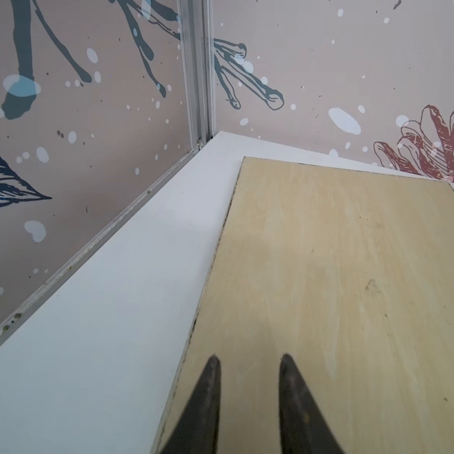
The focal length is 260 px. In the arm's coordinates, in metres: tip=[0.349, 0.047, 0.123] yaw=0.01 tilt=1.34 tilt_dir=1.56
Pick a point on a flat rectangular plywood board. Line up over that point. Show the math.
Flat rectangular plywood board: pixel (377, 295)
Going straight down, the gripper lands at: (237, 437)
Gap right in the image ≈ 0.123 m
Gap up in the image ≈ 0.095 m
Image right, in the arm's axes = (cos(yaw), sin(yaw)) = (cos(0.01), sin(0.01)) = (1.000, 0.010)
Image up, in the arm's axes = (-sin(yaw), cos(yaw)) = (-0.010, 1.000)
Move = gap right × image right + gap up × image up = 0.123 × (1.000, 0.010) + 0.095 × (-0.010, 1.000) = (0.122, 0.096) m
Goal = tip + move = (0.349, 0.047) + (0.122, 0.096) = (0.471, 0.143) m
Distance to move = √(0.122² + 0.096²) = 0.155 m
Lined up before the move (within 0.02 m)? 0.155 ≥ 0.02, so no
